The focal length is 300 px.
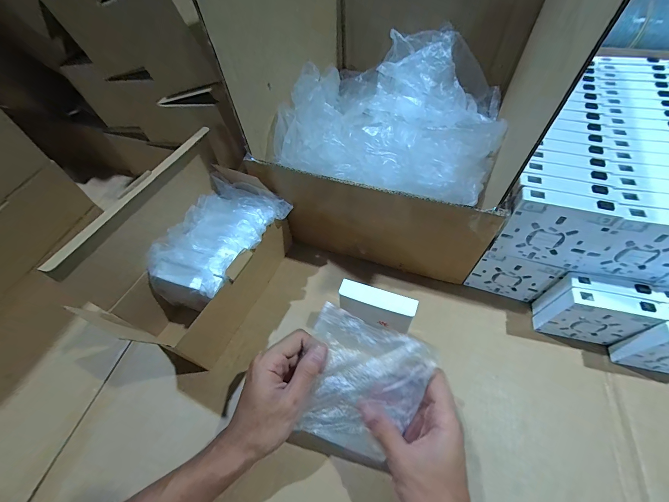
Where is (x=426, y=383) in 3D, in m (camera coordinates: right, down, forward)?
(0.087, 0.126, 0.284)

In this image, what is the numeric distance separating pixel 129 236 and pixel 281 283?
26.5cm

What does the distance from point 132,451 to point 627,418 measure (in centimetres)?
55.0

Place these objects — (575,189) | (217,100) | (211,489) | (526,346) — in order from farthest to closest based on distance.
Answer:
(526,346) → (217,100) → (575,189) → (211,489)

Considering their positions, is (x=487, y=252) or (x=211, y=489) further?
(x=487, y=252)

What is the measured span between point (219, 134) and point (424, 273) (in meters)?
0.33

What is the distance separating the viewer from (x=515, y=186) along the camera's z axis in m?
0.31

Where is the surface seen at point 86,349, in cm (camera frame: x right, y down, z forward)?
(-32.0, 12.6, 38.8)

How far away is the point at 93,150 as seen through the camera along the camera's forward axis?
0.59 m

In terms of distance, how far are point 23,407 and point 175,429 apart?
0.19 metres

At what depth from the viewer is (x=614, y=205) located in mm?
282

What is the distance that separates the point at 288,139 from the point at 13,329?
47.9 cm

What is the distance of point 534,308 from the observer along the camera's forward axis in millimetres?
401

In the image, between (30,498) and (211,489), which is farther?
(30,498)

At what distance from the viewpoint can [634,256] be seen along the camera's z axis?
1.020ft

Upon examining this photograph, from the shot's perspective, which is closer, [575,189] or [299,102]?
[575,189]

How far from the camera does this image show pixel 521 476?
1.016ft

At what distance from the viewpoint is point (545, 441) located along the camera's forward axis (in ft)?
1.06

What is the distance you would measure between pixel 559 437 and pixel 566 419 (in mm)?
21

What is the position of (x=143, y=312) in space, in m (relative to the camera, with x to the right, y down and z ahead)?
(-0.232, 0.074, 0.366)

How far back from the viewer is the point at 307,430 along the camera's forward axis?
0.29 m

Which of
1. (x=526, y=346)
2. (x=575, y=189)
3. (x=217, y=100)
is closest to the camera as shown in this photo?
(x=575, y=189)

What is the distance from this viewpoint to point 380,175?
0.36 meters
